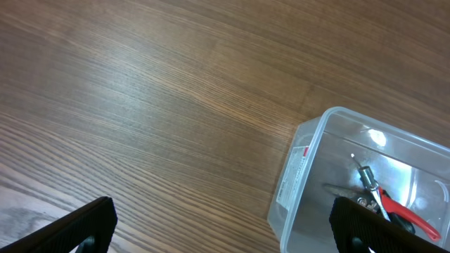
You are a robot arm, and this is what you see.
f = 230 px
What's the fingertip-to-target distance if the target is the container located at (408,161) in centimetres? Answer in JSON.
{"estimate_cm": 40.6}
